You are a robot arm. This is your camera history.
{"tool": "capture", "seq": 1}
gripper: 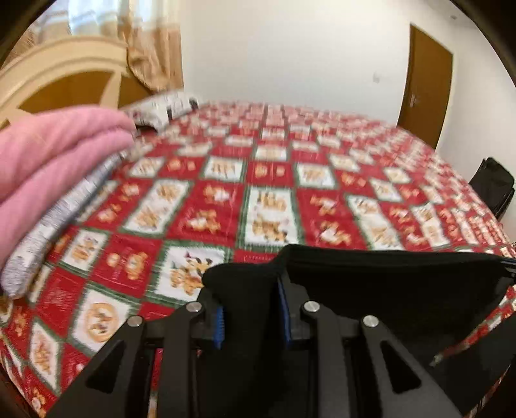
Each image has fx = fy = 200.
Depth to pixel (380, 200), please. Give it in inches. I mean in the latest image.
In camera coordinates, pixel (380, 200) has a depth of 14.7 inches.
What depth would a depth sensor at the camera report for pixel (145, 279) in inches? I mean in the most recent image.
Measured from the camera, pixel (145, 279) is 8.3 inches away.
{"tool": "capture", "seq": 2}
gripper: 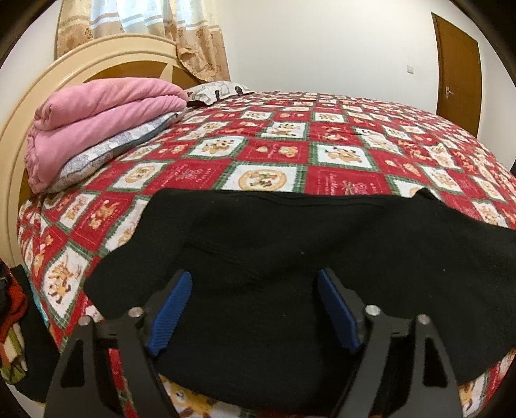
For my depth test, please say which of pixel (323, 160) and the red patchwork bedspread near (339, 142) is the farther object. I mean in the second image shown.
Checking pixel (323, 160) against the red patchwork bedspread near (339, 142), the farther from the camera turns out to be the red patchwork bedspread near (339, 142).
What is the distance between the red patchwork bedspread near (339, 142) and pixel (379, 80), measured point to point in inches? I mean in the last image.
The distance from the red patchwork bedspread near (339, 142) to pixel (379, 80) is 85.1 inches.
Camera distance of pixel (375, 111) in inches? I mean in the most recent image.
From where the picture was taken, pixel (375, 111) is about 22.7 inches away.
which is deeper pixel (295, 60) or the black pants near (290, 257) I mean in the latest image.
Checking pixel (295, 60) against the black pants near (290, 257), the farther from the camera turns out to be pixel (295, 60).
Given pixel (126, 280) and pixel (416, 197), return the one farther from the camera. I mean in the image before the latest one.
Of pixel (126, 280) and pixel (416, 197), the camera is farther from pixel (416, 197).
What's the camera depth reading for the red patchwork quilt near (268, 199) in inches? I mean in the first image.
The red patchwork quilt near (268, 199) is at a depth of 13.5 inches.
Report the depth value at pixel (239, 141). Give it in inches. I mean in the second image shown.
The camera sees pixel (239, 141) at a depth of 12.3 inches.
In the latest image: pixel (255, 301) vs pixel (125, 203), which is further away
Measured from the camera, the farther of pixel (255, 301) and pixel (125, 203) is pixel (125, 203).
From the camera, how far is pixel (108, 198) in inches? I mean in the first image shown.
From where the picture was taken, pixel (108, 198) is about 13.2 inches away.
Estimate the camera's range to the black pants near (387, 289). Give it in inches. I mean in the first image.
The black pants near (387, 289) lies at roughly 5.1 inches from the camera.
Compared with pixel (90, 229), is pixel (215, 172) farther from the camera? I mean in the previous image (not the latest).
yep
